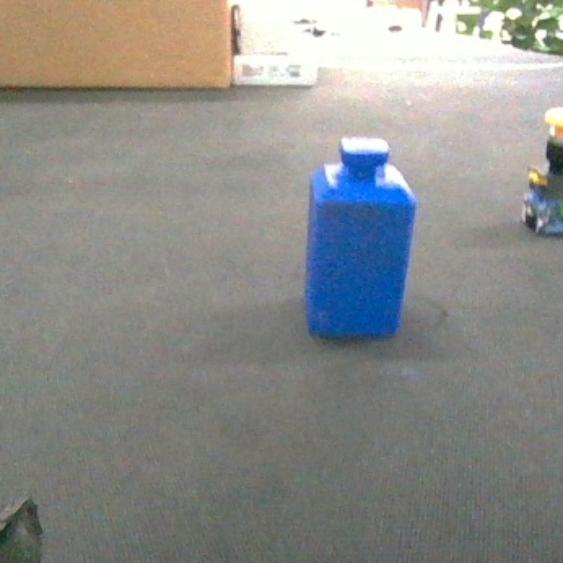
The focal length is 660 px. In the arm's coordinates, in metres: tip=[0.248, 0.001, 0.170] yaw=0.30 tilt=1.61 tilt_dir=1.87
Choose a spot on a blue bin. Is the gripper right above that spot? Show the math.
Blue bin: at (365, 204)
Going straight down, the gripper lands: below the image
Error right in the image: about 0.046 m
Error up in the image: about 0.220 m
Image right, in the arm's axes = (cos(yaw), sin(yaw)) = (cos(0.30), sin(0.30)) = (0.955, 0.296)
Image up, in the arm's axes = (-sin(yaw), cos(yaw)) = (-0.296, 0.955)
Move = error right * image right + error up * image up = 0.046 * (0.955, 0.296) + 0.220 * (-0.296, 0.955) = (-0.021, 0.224) m
New position = tip + move = (0.248, 0.001) + (-0.021, 0.224) = (0.227, 0.225) m
Length of the move = sqrt((-0.021)^2 + 0.224^2) = 0.225 m
Lined up (within 0.02 m)? 0.225 >= 0.02, so no
